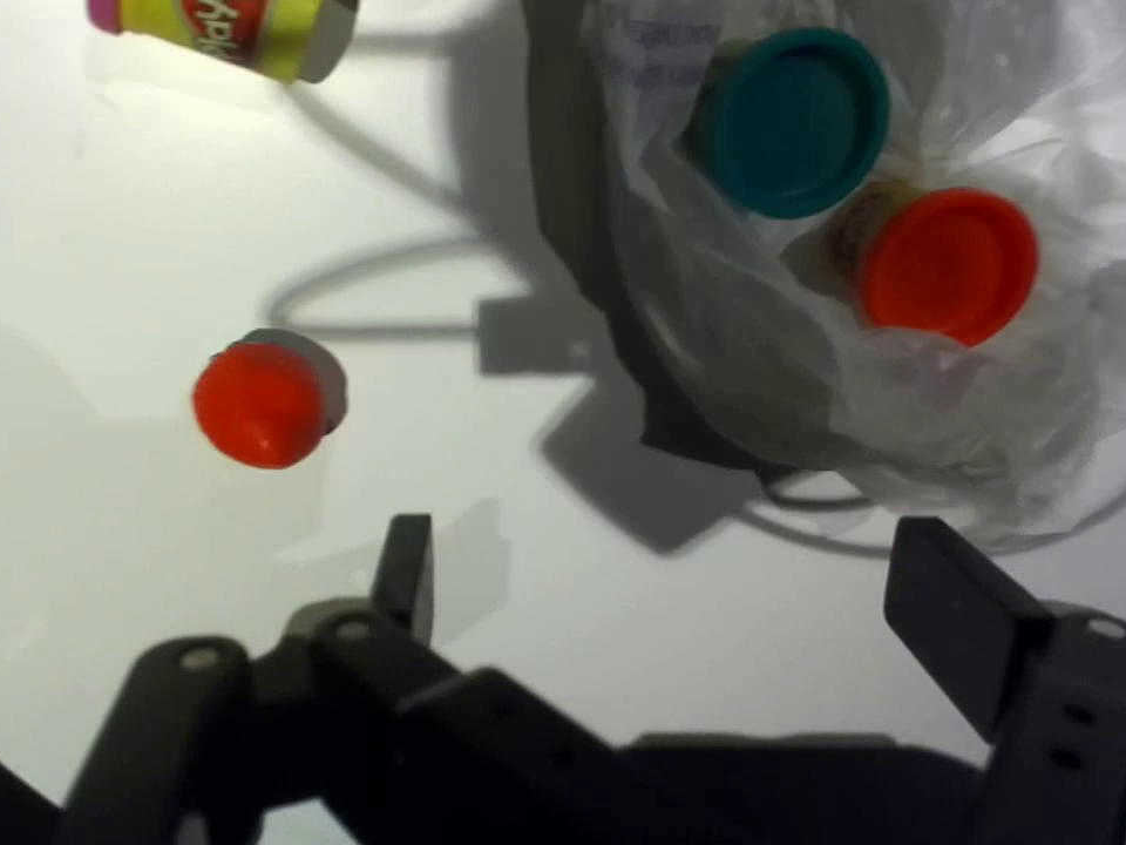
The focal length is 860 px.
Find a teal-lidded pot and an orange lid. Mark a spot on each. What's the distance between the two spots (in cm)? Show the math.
Teal-lidded pot: pixel (787, 133), depth ≈ 24.3 cm
Orange lid: pixel (949, 268), depth ≈ 26.3 cm
Difference across the image ≈ 6.6 cm
Depth difference = 26.3 − 24.3 = 2.0 cm
Total distance = √(difference across the image² + depth difference²) = √(6.6² + 2.0²) = 6.9 cm
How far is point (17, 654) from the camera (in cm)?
37.0
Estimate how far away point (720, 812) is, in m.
0.083
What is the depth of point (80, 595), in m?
0.359
